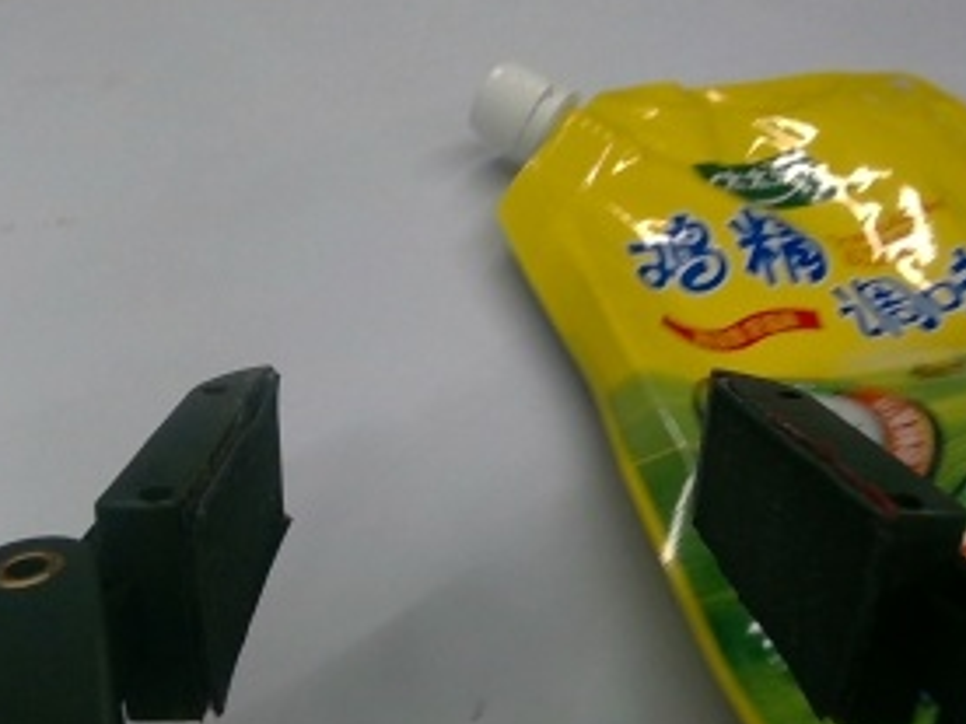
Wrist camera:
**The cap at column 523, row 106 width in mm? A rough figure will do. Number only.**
20

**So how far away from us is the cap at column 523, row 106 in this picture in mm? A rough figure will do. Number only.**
185

